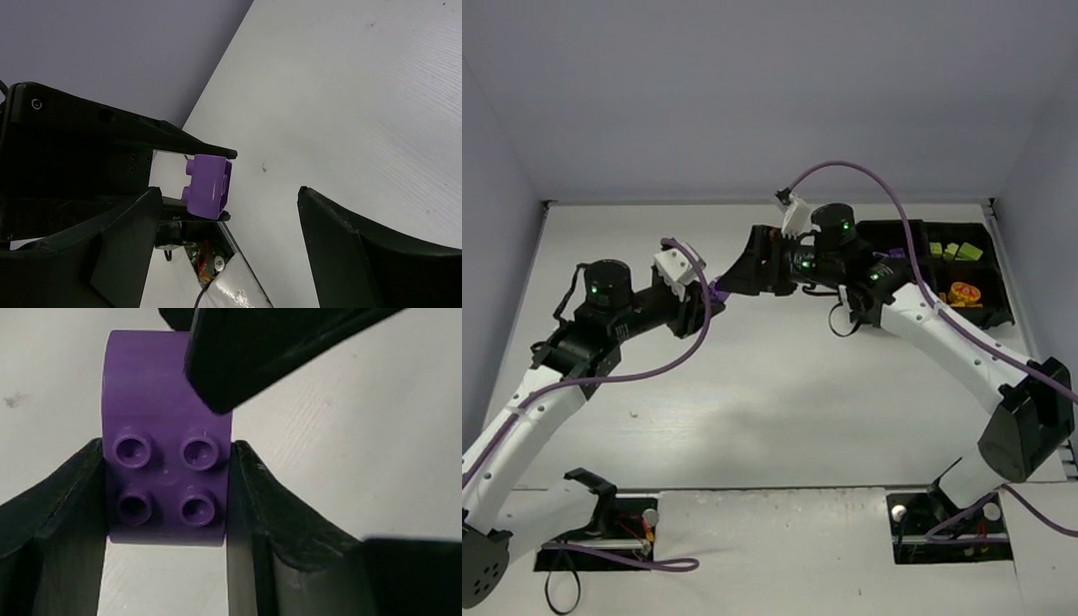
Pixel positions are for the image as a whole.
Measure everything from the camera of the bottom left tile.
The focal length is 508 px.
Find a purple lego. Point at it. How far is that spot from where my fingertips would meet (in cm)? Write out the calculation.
Where the fingertips would meet: pixel (164, 452), depth ~ 14.9 cm
Purple lego: pixel (166, 464), depth ~ 12.2 cm
Ahead = object depth - fingertip depth = 12.2 - 14.9 = -2.7 cm
Right of the fingertips ~ 0.2 cm
Down from the fingertips ~ 0.0 cm
Straight-line distance = sqrt(ahead**2 + right**2 + down**2) = sqrt((-2.7)**2 + 0.2**2 + 0.0**2) = 2.7 cm
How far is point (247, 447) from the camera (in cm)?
13.8
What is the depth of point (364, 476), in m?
0.41
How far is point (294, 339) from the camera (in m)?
0.09
